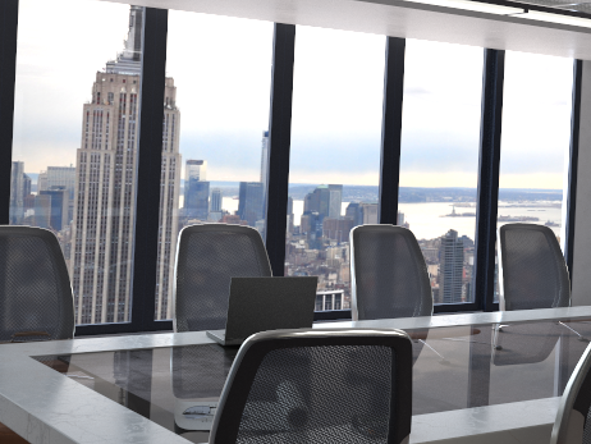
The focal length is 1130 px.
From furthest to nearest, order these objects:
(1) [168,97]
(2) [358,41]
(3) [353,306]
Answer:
(2) [358,41], (1) [168,97], (3) [353,306]

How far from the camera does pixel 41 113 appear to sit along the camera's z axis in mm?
8525

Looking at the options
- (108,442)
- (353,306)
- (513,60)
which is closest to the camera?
(108,442)

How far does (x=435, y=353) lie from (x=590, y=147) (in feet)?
23.9

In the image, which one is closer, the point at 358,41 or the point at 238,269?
the point at 238,269

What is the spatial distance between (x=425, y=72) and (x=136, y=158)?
9.48 ft

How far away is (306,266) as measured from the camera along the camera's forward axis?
32.1 feet

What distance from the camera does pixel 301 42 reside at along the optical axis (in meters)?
9.58

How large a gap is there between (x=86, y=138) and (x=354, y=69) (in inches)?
97.8

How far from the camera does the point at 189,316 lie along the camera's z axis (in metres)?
5.30

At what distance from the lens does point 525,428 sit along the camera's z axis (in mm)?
3369

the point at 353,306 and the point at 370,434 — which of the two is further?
the point at 353,306

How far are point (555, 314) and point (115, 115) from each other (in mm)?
4264

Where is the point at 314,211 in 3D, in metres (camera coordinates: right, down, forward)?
(0.16, -0.09, 9.79)

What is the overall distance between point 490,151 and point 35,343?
6887mm

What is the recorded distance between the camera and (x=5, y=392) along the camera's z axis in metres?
3.69

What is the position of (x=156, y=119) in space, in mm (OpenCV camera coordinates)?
(-1069, -799, 8971)

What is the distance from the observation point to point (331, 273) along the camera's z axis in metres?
9.94

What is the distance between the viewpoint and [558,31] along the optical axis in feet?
28.3

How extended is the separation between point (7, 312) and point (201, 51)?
469 centimetres

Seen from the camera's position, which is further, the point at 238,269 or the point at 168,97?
the point at 168,97

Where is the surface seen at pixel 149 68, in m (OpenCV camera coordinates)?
(-1.12, -1.19, 8.90)

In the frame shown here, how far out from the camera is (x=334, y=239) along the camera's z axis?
9923 millimetres
